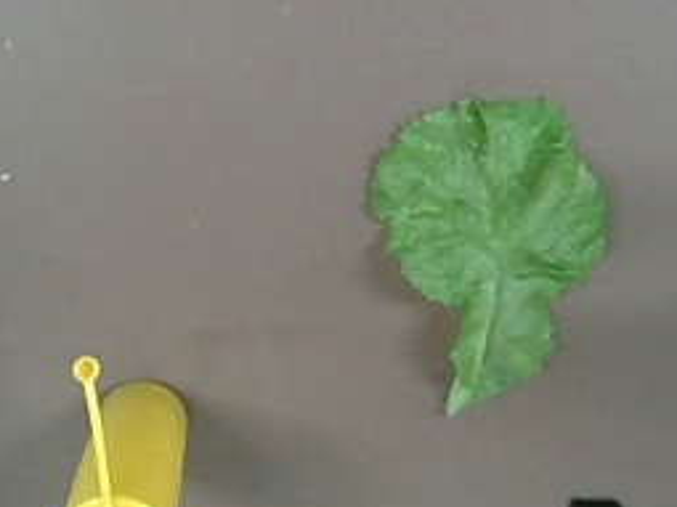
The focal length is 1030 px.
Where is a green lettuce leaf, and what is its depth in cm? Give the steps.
Position in the image: (487, 197)
Endpoints: (454, 108), (546, 357)
Apparent size = √((546 − 454)² + (357 − 108)²) = 265 px
True size ≈ 14.2 cm
Depth = focal length × true size ÷ apparent size = 1030 × 14.2 ÷ 265 = 55.2 cm
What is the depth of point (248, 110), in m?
0.53
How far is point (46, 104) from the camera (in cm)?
52.7
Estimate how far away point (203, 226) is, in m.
0.54
